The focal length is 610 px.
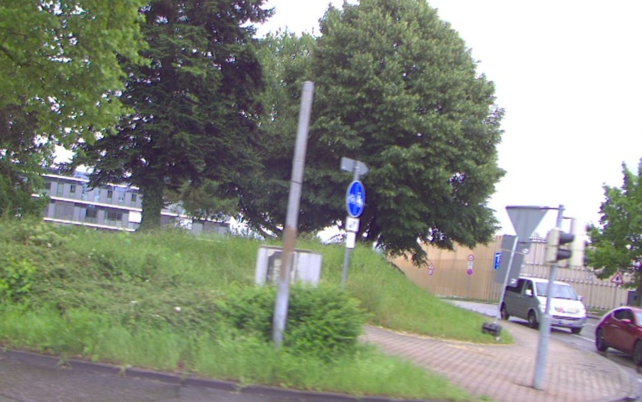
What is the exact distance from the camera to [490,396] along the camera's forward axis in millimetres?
9548

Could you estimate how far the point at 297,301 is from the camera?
29.3 ft

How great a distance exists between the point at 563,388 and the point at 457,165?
1706 centimetres

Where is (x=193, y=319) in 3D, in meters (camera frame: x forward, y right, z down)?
(8.81, -1.91, 1.70)

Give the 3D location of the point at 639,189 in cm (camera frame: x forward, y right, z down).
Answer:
(4363, 2040, -46)

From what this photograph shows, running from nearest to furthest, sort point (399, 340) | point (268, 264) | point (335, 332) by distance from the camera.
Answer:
point (335, 332), point (268, 264), point (399, 340)

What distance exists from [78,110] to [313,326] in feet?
29.5

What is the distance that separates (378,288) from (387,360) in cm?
692

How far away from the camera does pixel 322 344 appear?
873cm

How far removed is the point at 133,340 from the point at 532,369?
869 centimetres

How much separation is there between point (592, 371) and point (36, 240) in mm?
12038

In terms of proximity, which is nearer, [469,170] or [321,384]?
[321,384]

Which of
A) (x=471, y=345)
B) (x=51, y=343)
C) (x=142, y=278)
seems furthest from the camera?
(x=471, y=345)

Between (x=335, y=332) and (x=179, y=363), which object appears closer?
(x=179, y=363)

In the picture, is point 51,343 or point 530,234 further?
point 530,234

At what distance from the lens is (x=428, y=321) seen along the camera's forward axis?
56.3ft

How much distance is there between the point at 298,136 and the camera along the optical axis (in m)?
8.93

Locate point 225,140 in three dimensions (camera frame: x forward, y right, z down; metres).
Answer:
(23.78, -3.75, -2.29)

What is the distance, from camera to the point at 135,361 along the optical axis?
7.59 m

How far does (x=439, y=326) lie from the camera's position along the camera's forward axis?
16265 millimetres

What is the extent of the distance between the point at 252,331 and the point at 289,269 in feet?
3.53

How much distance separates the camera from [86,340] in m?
7.55

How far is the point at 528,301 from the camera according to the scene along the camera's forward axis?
85.9ft
